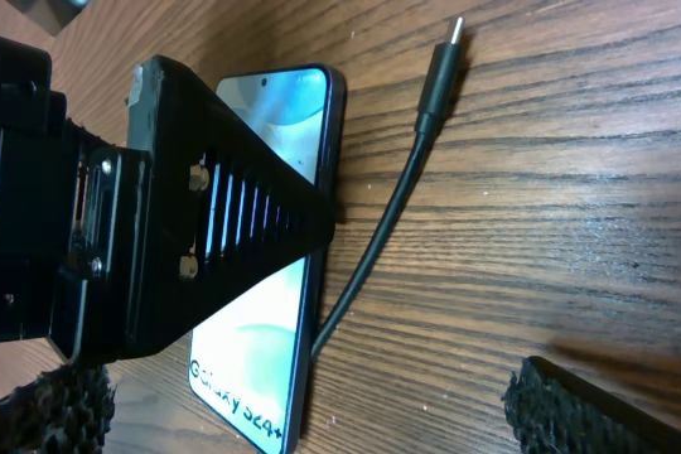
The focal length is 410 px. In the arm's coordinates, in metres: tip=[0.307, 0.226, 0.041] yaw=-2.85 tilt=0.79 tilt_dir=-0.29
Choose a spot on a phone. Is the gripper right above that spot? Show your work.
Phone: pixel (252, 341)
Spot straight below the gripper: (420, 329)
Error right in the picture ≈ -0.073 m
Error up in the picture ≈ -0.017 m
Picture right, in the arm's axes = (cos(yaw), sin(yaw)) = (cos(-2.85), sin(-2.85)) = (-0.958, -0.287)
Picture up, in the arm's axes = (-sin(yaw), cos(yaw)) = (0.287, -0.958)
Move = error right × picture right + error up × picture up = -0.073 × (-0.958, -0.287) + (-0.017) × (0.287, -0.958) = (0.065, 0.037) m
Goal = tip + move = (0.307, 0.226) + (0.065, 0.037) = (0.372, 0.263) m
Length of the move = √(0.065² + 0.037²) = 0.075 m
Lined up (within 0.02 m)? 0.075 ≥ 0.02, so no
